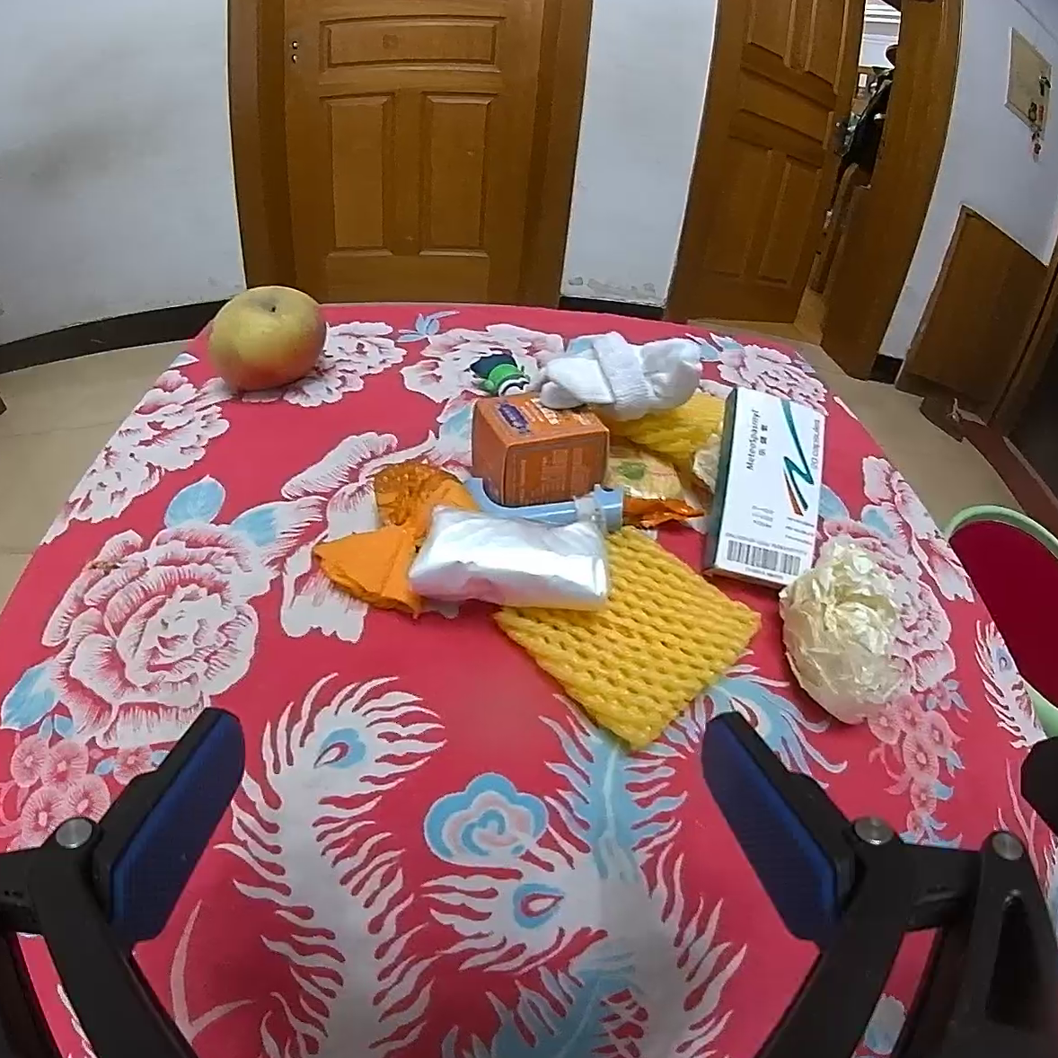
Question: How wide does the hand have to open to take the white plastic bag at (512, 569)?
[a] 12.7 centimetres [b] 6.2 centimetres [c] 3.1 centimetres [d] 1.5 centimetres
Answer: c

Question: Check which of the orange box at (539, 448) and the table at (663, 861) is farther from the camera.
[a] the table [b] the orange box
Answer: b

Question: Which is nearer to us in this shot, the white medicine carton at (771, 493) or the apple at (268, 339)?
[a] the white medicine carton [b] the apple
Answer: a

